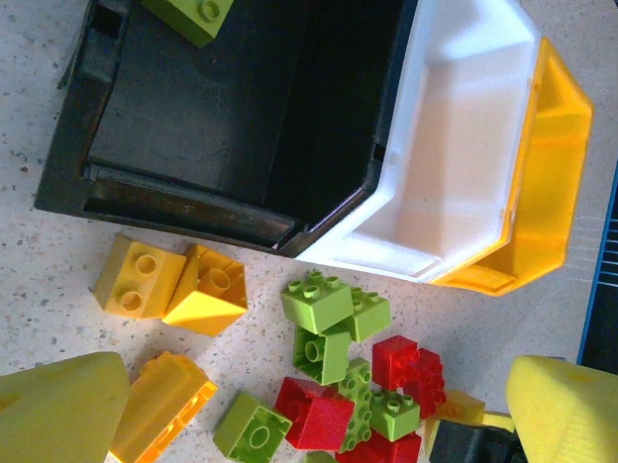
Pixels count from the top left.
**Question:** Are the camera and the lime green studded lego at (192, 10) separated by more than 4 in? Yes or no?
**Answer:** Yes.

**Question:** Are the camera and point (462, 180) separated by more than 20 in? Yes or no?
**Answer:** No.

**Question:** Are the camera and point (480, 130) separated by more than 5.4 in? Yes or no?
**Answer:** Yes.

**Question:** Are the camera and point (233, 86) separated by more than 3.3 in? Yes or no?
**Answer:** Yes.

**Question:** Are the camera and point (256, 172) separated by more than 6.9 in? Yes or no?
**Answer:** Yes.

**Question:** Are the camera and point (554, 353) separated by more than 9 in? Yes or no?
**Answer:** Yes.

